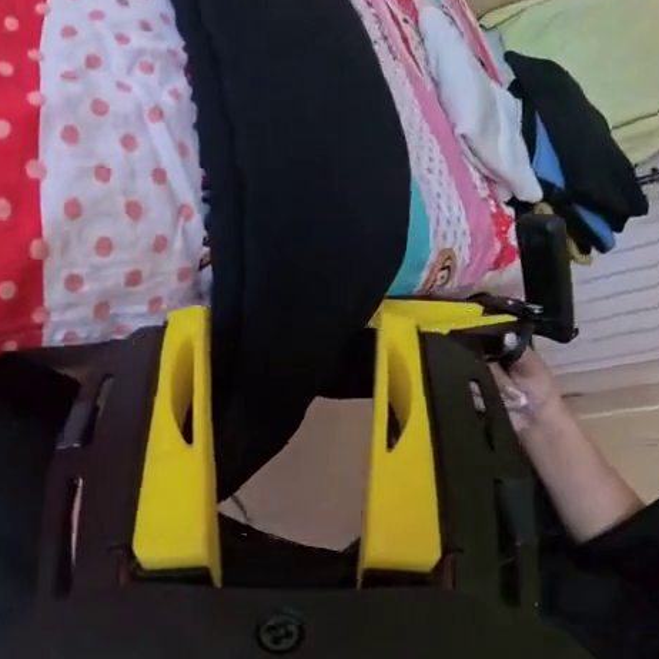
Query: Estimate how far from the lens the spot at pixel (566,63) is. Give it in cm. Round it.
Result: 155 centimeters
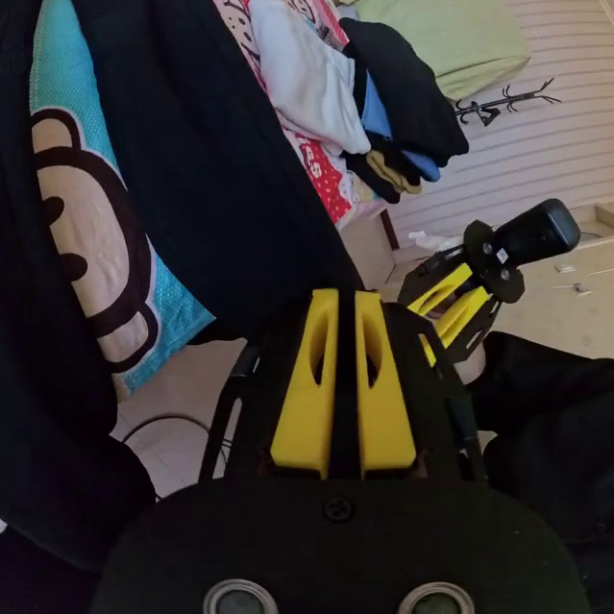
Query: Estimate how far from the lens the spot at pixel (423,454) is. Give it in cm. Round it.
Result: 6 centimeters
